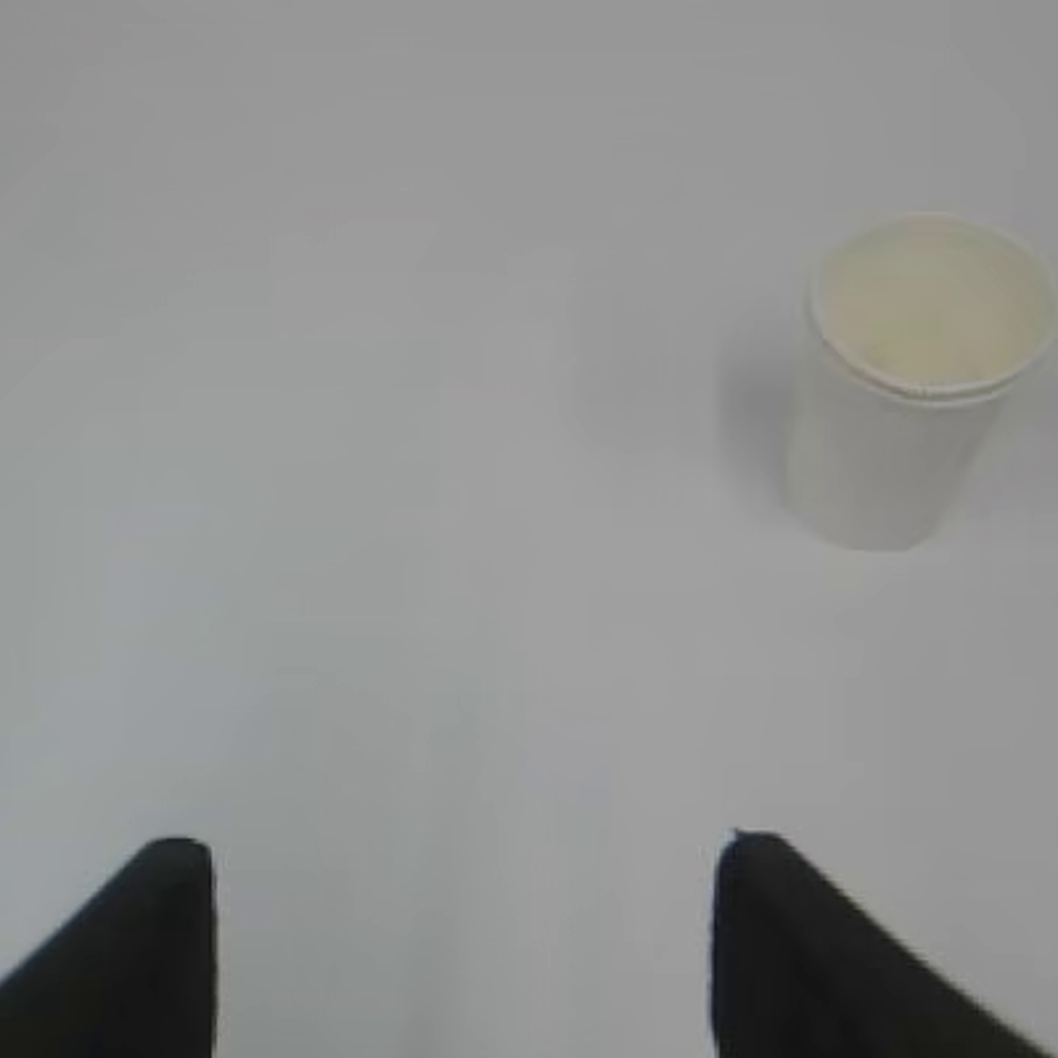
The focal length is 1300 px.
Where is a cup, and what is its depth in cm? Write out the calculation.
Position in the image: (932, 310)
Edges: (802, 517), (982, 227)
Apparent span = sqrt((982 - 802)**2 + (517 - 227)**2) = 341 px
True span ~ 10.2 cm
Depth = focal length * true span / apparent span = 1300 * 10.2 / 341 = 38.9 cm
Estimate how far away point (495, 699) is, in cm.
40.3
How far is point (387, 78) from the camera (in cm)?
59.3
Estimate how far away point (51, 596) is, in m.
0.43
